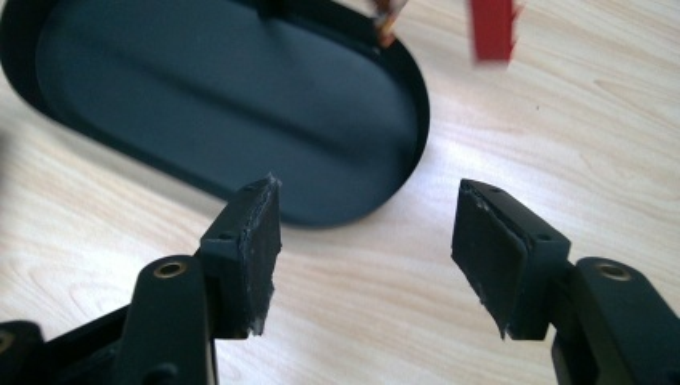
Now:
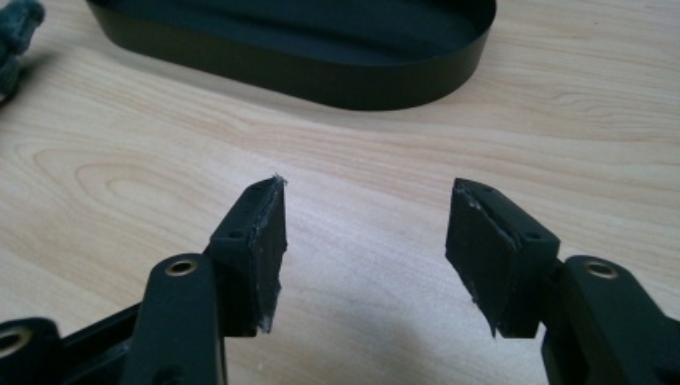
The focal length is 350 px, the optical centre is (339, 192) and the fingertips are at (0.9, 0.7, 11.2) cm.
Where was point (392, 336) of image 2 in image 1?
out of view
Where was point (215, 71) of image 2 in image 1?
[168, 170]
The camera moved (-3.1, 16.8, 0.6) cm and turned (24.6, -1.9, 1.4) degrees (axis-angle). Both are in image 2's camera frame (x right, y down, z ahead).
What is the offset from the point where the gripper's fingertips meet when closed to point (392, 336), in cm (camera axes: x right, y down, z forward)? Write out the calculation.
Match in image 1: out of view, so can't triangulate
Depth by eye ≈ 12.7 cm
Right of the camera = (x - centre x) * depth / focal length = (392 - 339) * 12.7 / 350 = 1.9 cm
Down from the camera = (y - centre y) * depth / focal length = (336 - 192) * 12.7 / 350 = 5.2 cm
From the fingertips = (right, down, depth) - fingertips = (1.9, 5.2, 12.7) - (0.9, 0.7, 11.2) = (1.0, 4.5, 1.5) cm
Would the fingertips close on that exact spot? no
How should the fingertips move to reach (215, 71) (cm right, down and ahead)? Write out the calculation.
Match in image 1: (168, 170)
Lens distortion: small
Corrected for the turn = (168, 170) rotated by (-24.6, 1.9, -1.4) degrees = (172, 330)
Parallax in y = 330 - 71 = 259 px
Pixels from centre = 330 - 192 = 138 px
Depth = (focal length * move down - pixels from centre * move ahead) / parallax = (350 * 16.8 - 138 * 0.6) / 259 = (5880 - 82.8) / 259 = 5797.2 / 259 = 22.4 cm
Right of the camera = (x - centre x) * depth / focal length = (215 - 339) * 22.4 / 350 = -7.9 cm
Down from the camera = (y - centre y) * depth / focal length = (71 - 192) * 22.4 / 350 = -7.7 cm
From the fingertips = (right, down, depth) - fingertips = (-7.9, -7.7, 22.4) - (0.9, 0.7, 11.2) = (-8.8, -8.4, 11.2) cm
Would the fingertips close on that exact spot? no
